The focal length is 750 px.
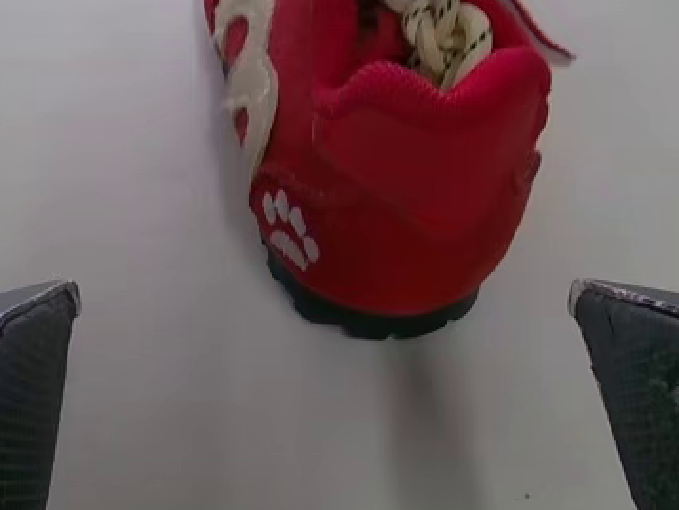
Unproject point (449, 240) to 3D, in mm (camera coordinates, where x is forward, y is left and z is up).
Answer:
(142, -20, 3)

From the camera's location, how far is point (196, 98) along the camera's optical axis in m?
0.200

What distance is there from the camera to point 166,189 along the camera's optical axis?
180 mm

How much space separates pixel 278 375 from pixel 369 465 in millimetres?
26

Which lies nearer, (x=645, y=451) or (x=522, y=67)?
(x=645, y=451)

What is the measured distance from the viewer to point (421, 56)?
147 mm

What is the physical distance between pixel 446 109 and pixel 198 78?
0.328 feet

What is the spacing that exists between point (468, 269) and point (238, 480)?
6.0cm

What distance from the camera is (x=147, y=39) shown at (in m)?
0.212

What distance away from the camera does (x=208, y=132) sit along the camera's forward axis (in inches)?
7.60

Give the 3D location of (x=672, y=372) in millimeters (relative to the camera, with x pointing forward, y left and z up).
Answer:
(84, -36, -13)

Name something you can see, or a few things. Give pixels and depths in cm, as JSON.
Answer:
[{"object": "red shoe", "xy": [383, 181], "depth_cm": 13.4}]

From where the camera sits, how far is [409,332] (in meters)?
0.163

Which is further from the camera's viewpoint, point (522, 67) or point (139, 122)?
point (139, 122)

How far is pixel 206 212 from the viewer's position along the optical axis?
17.7cm

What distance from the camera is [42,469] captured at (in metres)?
0.082

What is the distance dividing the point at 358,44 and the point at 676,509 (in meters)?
0.102
